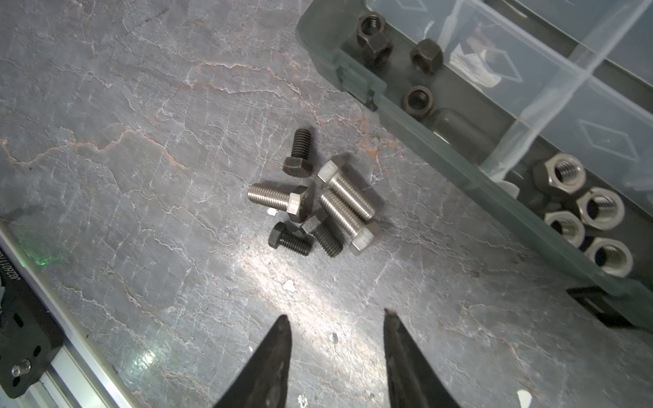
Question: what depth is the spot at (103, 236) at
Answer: Roughly 23.4 cm from the viewpoint.

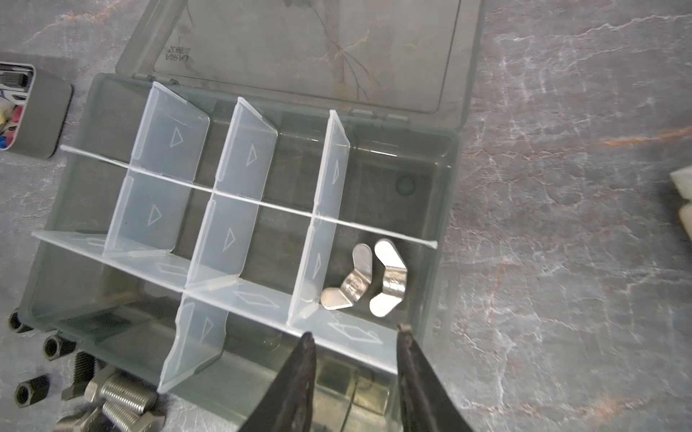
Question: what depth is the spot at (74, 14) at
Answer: Roughly 28.9 cm from the viewpoint.

